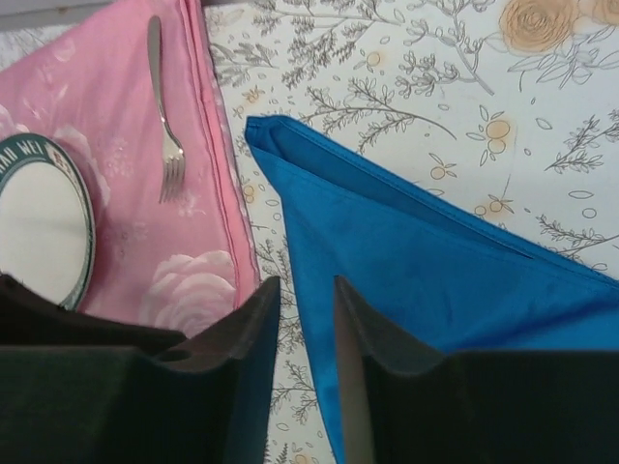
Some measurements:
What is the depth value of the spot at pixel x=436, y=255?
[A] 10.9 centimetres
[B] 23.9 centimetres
B
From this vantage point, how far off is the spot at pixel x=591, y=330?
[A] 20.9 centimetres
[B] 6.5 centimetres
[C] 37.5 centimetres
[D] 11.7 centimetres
A
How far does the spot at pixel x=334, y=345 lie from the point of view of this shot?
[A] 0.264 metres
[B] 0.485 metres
A
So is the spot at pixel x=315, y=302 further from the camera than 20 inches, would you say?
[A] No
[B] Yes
A
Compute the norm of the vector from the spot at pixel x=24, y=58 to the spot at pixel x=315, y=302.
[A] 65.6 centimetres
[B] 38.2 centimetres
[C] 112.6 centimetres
B
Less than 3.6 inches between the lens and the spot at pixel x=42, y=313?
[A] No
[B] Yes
A
